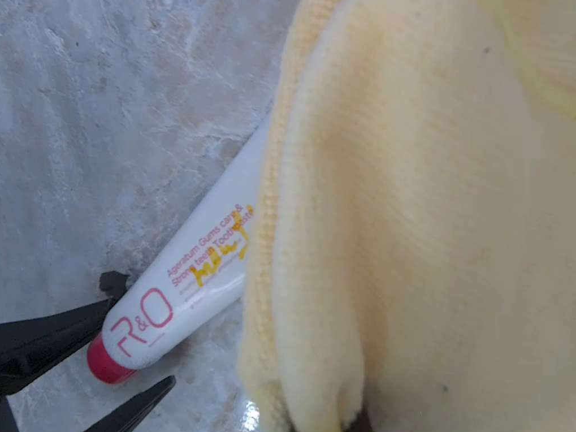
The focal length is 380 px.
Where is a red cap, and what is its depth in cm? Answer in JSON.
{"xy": [105, 367], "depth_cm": 17.4}
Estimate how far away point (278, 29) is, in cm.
14.7
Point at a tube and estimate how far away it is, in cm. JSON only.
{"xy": [191, 283], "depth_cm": 15.3}
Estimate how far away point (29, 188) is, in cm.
22.2
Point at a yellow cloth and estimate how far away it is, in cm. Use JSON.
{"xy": [568, 259], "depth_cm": 11.3}
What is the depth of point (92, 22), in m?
0.18
